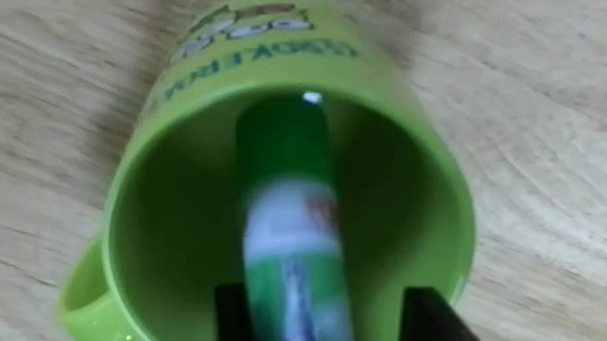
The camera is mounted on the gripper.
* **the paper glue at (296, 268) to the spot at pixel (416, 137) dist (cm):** 3.8
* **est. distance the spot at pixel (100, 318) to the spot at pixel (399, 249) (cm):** 8.3
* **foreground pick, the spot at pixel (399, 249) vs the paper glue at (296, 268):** paper glue at (296, 268)
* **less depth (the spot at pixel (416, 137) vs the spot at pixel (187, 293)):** spot at pixel (416, 137)
